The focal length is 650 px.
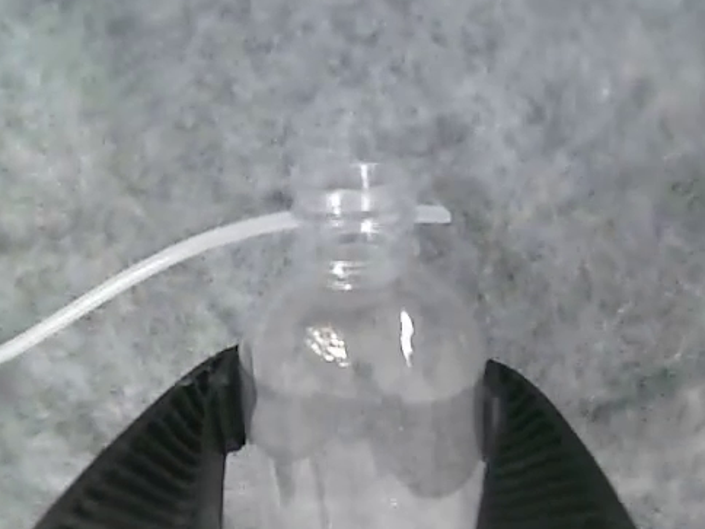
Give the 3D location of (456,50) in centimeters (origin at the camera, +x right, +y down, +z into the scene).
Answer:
(1.8, -3.8, 11.7)

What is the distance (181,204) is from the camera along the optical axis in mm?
125

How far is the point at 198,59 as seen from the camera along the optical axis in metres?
0.116

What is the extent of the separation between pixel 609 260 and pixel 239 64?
8.0cm

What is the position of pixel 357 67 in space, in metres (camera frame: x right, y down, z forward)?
(0.001, -0.035, 0.117)

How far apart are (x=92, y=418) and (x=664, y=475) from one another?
125 millimetres

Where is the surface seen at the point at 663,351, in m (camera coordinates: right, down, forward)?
(0.064, 0.018, 0.137)

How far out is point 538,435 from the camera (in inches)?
4.22

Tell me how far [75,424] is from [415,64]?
0.101 metres

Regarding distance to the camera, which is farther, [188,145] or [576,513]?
[188,145]

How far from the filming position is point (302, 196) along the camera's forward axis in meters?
0.124

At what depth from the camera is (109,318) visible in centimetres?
13.2

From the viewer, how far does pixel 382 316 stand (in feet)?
0.389

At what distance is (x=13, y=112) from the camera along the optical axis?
11.9 cm

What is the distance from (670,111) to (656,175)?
1.2 cm

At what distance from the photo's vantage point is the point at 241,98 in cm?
11.9

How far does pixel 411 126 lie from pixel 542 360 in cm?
5.6

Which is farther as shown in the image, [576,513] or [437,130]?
[437,130]

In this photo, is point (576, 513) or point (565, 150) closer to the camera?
point (576, 513)

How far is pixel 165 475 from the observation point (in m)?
0.098
